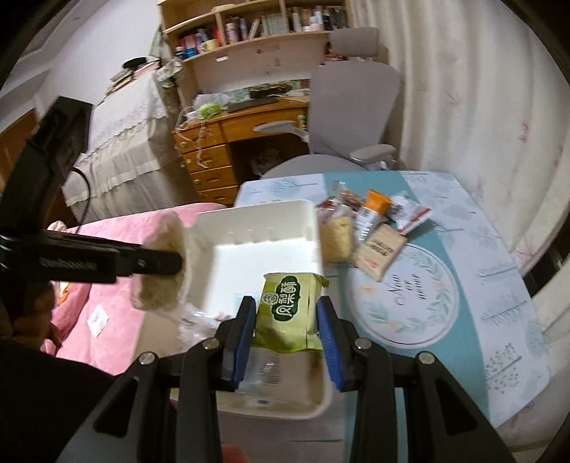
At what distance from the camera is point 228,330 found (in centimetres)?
9.0

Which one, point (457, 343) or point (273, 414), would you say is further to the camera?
point (457, 343)

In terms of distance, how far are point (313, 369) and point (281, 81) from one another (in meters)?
1.729

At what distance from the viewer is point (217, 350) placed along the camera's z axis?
0.074 metres

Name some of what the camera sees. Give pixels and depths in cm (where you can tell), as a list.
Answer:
- patterned blue tablecloth (463, 285): 28.8 cm
- green snack packet (290, 310): 11.6 cm
- clear wrapper (264, 363)
- grey office chair (353, 107): 77.4 cm

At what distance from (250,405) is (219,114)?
1376 mm

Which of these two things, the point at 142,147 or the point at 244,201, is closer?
the point at 244,201

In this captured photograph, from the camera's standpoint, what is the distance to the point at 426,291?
0.301m

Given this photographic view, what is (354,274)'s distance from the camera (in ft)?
1.149

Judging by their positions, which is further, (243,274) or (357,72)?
(357,72)

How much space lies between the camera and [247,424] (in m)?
0.210

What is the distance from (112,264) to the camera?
0.093m

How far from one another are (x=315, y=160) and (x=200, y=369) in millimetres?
1074

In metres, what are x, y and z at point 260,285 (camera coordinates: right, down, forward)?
(-0.043, 0.068, 0.360)

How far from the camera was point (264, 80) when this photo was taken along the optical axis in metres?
1.294

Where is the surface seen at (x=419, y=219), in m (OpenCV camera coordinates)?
(0.261, -0.049, 0.367)

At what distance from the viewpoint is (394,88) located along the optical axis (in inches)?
23.36

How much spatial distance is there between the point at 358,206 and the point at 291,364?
343 millimetres
